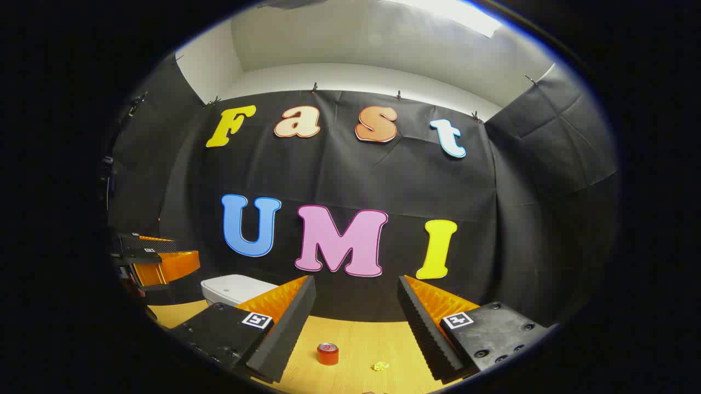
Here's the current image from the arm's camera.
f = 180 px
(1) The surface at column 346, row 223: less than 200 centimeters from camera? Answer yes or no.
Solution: Yes
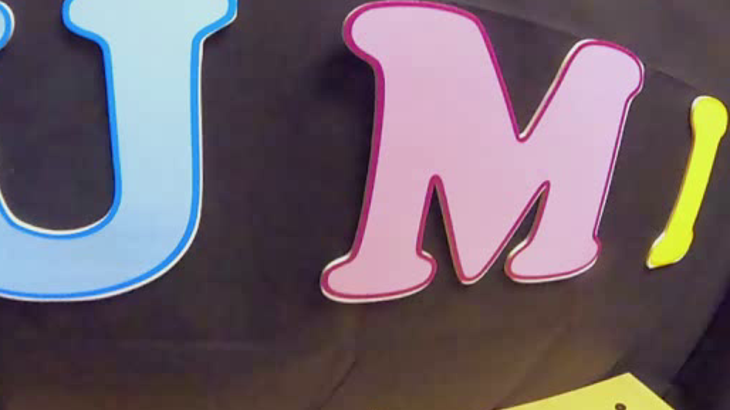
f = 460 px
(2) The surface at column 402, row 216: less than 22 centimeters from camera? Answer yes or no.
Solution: No
